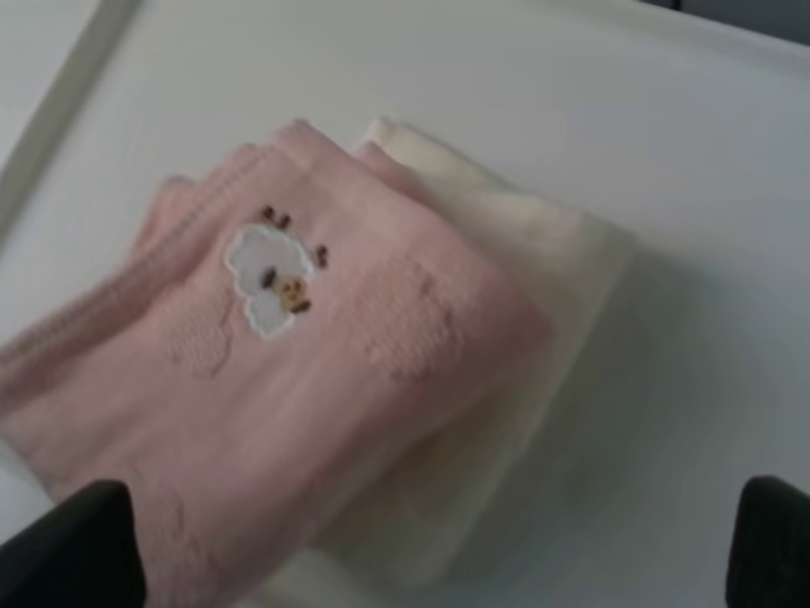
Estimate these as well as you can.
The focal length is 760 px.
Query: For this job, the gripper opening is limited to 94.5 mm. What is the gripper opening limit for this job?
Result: 94.5 mm
Query: What's the approach distance from the fingertips to the cream towel near <530, 379>? (Unit: mm) Roughly is fine.
Result: Roughly 132 mm
Query: Is the cream towel near <530, 379> positioned to the left or right of the gripper in this frame?
Result: Right
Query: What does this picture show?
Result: A pink cloth with a sheep design lies on top of a folded cream cloth on a white surface, with dark gripper tips at the bottom corners.
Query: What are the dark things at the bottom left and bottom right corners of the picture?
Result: The gripper's fingertips
